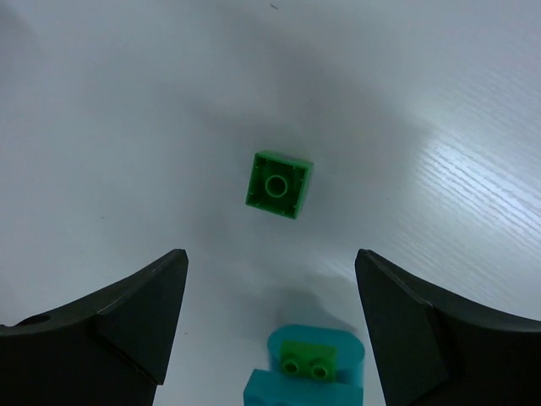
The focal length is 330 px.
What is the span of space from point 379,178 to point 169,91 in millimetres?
144

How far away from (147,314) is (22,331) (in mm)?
43

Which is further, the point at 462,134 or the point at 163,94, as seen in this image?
the point at 163,94

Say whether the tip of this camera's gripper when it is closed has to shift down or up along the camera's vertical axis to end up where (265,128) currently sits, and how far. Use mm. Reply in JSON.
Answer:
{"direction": "up", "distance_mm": 70}

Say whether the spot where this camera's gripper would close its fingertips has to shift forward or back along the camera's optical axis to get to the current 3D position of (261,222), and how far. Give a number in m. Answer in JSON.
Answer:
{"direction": "forward", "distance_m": 0.073}

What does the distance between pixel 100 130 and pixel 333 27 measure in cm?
17.4

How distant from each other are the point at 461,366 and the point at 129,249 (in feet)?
0.806

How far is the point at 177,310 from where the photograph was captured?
131mm

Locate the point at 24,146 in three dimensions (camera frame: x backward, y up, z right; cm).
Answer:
(-26.1, 4.8, -20.0)

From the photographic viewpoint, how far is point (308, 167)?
18.4 centimetres

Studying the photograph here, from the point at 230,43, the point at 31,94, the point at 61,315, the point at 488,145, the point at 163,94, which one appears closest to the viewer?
the point at 61,315

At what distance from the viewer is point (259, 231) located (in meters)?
0.224

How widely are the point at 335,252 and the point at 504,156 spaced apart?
10.8cm

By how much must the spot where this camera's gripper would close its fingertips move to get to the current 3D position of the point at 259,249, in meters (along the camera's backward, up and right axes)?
(-0.079, -0.007, -0.009)

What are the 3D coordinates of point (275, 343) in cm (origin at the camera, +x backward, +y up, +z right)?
(-21.5, -8.9, -0.1)

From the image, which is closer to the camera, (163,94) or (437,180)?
(437,180)

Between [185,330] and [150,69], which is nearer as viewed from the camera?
[150,69]

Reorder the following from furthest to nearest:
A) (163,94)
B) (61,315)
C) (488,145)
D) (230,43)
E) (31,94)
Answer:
1. (31,94)
2. (163,94)
3. (230,43)
4. (488,145)
5. (61,315)

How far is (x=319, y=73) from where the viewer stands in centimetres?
18.8

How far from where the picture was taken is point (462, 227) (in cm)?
18.9

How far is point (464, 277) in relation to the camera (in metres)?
0.196

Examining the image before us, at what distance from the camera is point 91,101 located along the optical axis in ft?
0.766

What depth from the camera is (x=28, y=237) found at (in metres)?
0.287

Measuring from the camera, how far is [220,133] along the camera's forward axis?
213 mm

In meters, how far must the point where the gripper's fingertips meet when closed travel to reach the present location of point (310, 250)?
0.074

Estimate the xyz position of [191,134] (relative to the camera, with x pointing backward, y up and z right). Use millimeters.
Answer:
(-219, 48, -56)
